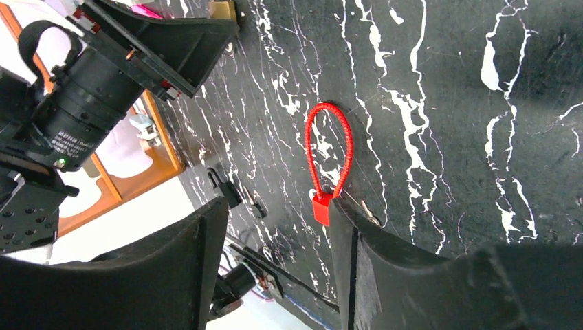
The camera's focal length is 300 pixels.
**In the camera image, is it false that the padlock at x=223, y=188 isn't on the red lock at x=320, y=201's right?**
no

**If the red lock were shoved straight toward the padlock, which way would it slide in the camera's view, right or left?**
left

